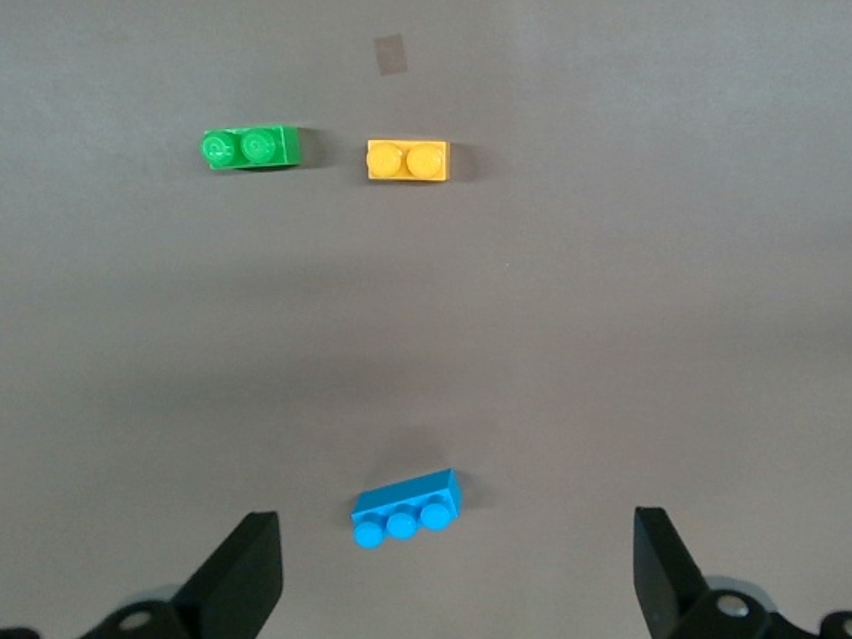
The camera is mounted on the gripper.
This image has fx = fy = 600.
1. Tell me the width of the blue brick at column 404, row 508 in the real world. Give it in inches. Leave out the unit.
2.1
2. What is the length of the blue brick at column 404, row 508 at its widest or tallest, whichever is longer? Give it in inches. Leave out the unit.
4.0
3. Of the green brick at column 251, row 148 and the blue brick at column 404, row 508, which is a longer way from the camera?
blue brick
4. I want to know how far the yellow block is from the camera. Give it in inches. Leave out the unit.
18.5
